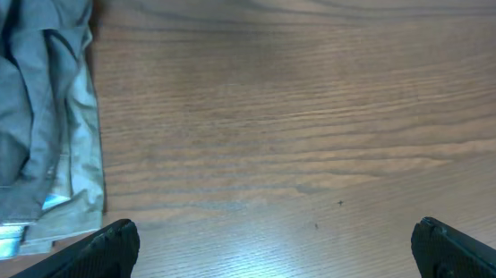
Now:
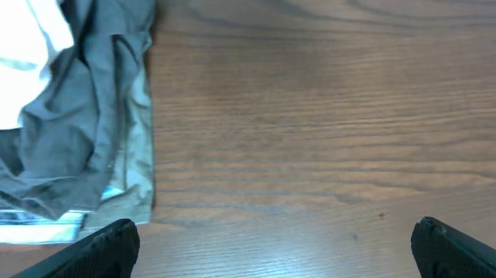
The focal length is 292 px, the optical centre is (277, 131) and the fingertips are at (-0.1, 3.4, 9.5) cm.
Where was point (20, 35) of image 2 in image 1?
out of view
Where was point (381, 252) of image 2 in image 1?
[342, 238]
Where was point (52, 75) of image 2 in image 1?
out of view
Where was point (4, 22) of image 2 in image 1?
out of view
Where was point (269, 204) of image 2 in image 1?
[229, 200]
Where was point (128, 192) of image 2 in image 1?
[75, 199]
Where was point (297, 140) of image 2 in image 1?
[254, 134]
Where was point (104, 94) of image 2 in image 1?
[37, 94]
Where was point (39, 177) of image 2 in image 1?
out of view
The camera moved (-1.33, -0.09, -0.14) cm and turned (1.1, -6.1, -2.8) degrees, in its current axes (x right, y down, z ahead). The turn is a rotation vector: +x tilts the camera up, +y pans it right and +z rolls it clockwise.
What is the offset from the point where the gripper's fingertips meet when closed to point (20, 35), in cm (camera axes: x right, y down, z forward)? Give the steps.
In image 1: out of view, so can't triangulate
Depth ≈ 19.3 cm
Right of the camera ≈ -17.2 cm
Down from the camera ≈ -6.4 cm
From the fingertips = (right, down, depth) − fingertips = (-17.2, -6.4, 19.3) − (-0.1, 3.4, 9.5) = (-17.1, -9.8, 9.8) cm
Would closing now pinch that exact spot? no
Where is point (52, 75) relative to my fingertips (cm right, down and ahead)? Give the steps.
In image 1: out of view, so can't triangulate
Depth ≈ 21.7 cm
Right of the camera ≈ -17.0 cm
Down from the camera ≈ -4.2 cm
From the fingertips = (right, down, depth) − fingertips = (-17.0, -4.2, 21.7) − (-0.1, 3.4, 9.5) = (-16.9, -7.6, 12.2) cm
Would closing now pinch that exact spot? no
